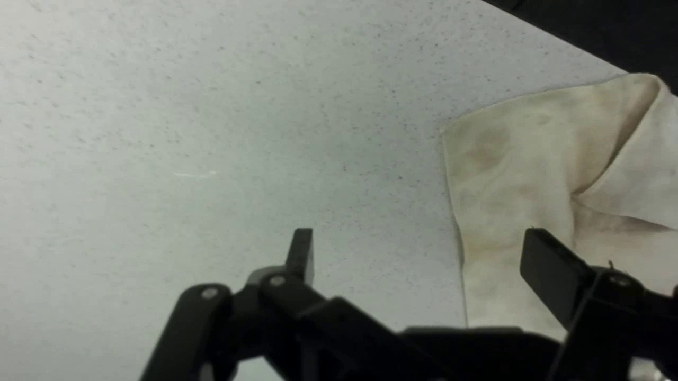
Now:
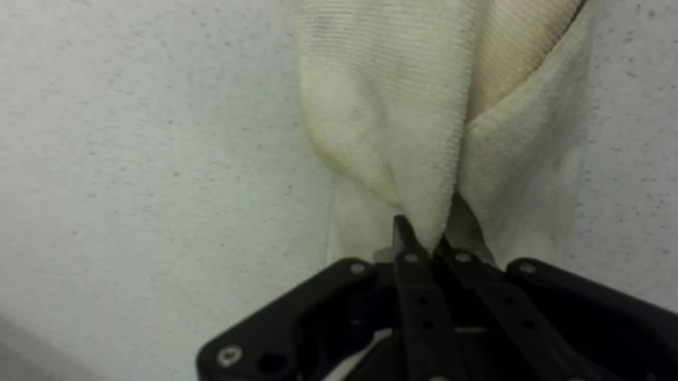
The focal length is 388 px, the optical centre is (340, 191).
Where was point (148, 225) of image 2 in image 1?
hidden
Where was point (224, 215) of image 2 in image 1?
hidden
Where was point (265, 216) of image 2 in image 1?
hidden
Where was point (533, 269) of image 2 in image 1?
on the gripper
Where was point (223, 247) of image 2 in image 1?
hidden
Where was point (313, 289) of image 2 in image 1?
on the gripper
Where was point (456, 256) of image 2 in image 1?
on the gripper
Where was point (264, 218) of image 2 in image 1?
hidden
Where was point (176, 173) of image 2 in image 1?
hidden
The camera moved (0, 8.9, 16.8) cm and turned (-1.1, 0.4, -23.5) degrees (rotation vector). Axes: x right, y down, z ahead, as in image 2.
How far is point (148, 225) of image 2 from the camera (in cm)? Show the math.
Match in image 1: hidden, so can't triangulate
Depth by eye ≈ 26.9 cm
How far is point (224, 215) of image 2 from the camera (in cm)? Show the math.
Match in image 1: hidden, so can't triangulate
Depth by eye ≈ 25.3 cm
